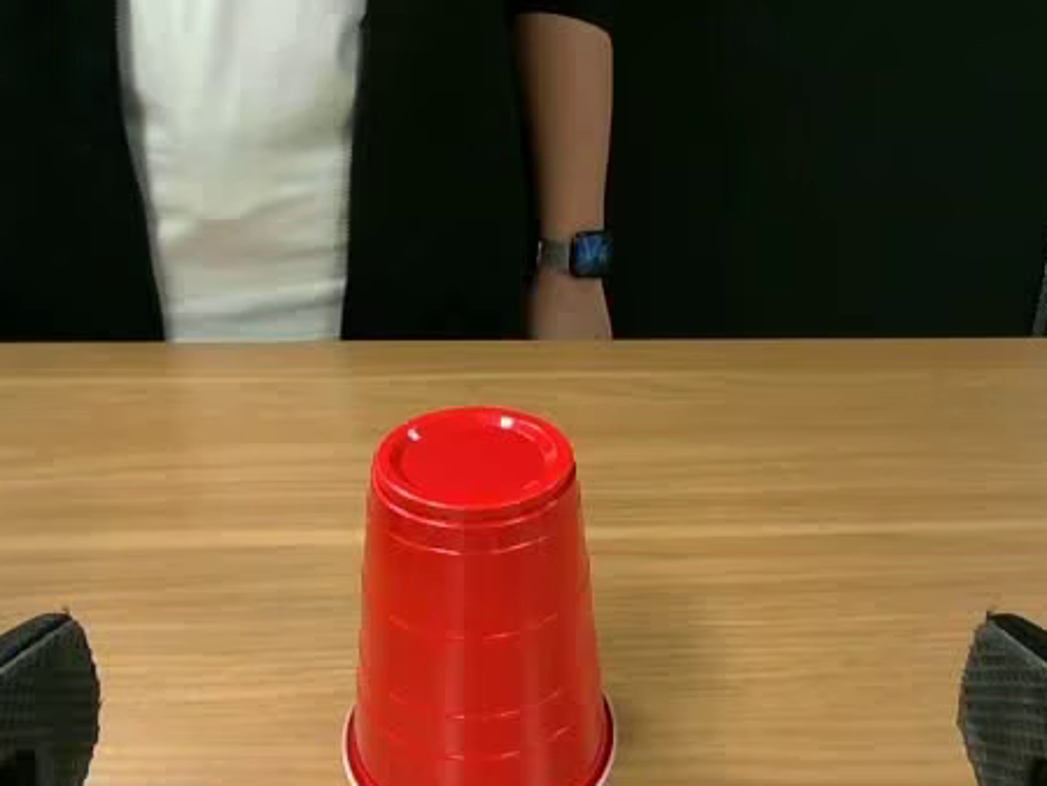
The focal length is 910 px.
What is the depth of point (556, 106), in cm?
68.9
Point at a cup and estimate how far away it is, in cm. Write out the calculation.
Location: (479, 745)
Opposite edges: (362, 629), (593, 629)
Apparent span = 593 - 362 = 231 px
Actual span ≈ 7.3 cm
Distance = focal length × actual span / apparent span = 910 × 7.3 / 231 = 28.8 cm
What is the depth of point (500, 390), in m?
0.575
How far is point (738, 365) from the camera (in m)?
0.614
